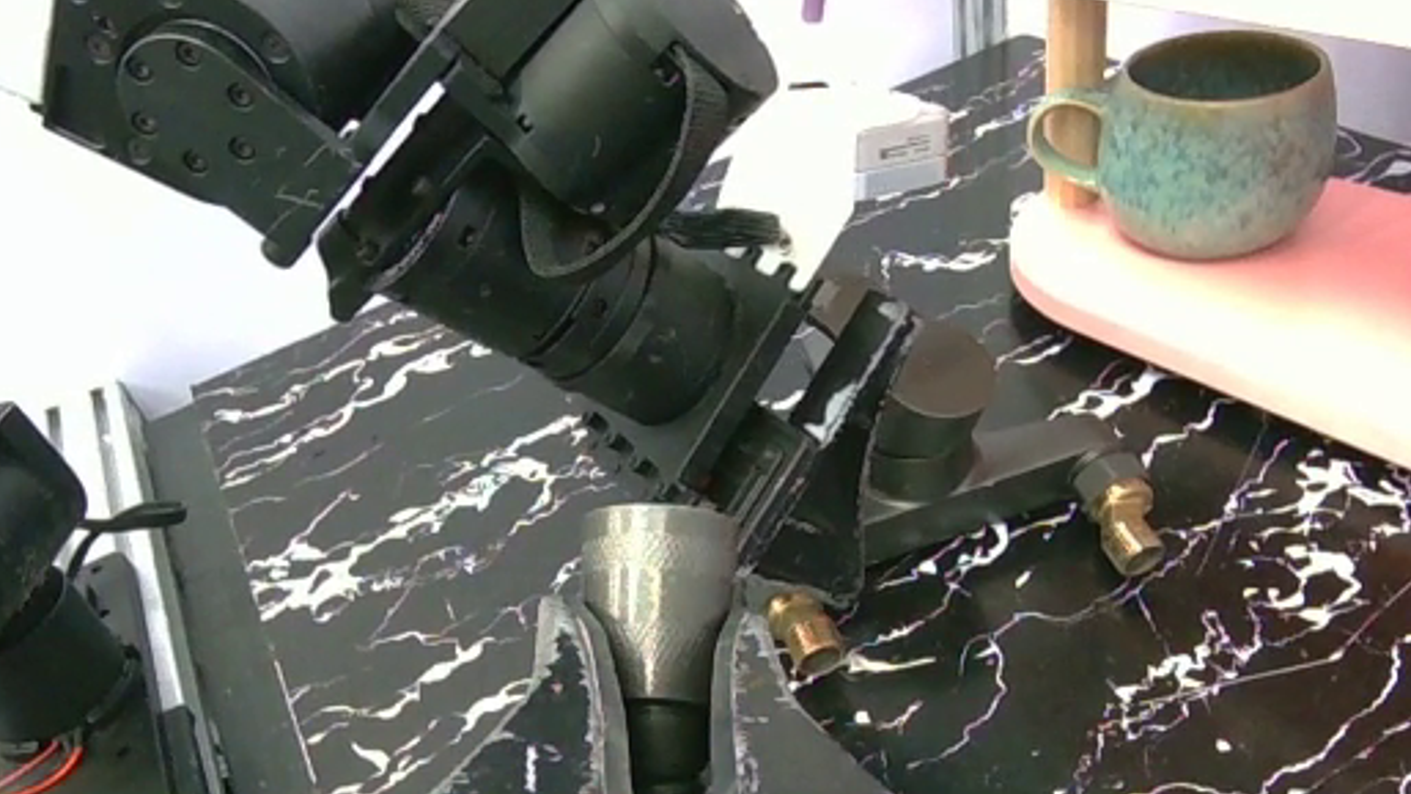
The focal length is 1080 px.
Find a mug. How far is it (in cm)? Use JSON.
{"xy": [1220, 122], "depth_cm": 48.2}
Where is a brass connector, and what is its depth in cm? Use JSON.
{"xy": [1124, 506], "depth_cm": 43.2}
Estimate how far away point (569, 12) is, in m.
0.249
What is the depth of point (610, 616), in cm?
13.9
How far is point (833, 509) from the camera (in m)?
0.360
